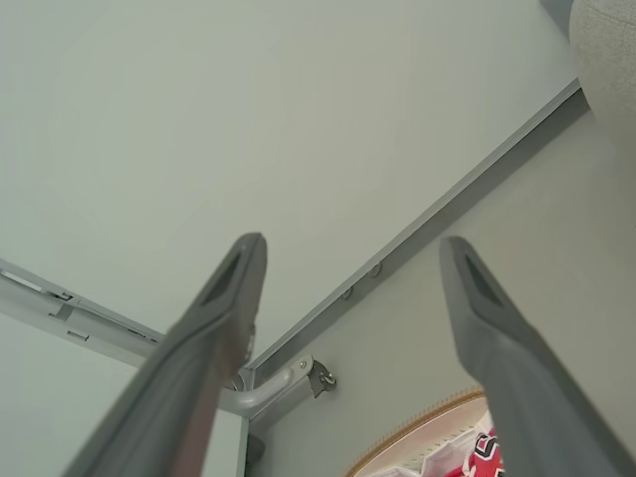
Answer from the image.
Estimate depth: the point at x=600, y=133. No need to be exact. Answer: About 0.67 m from the camera.
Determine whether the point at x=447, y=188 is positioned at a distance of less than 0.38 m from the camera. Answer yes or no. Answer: No.
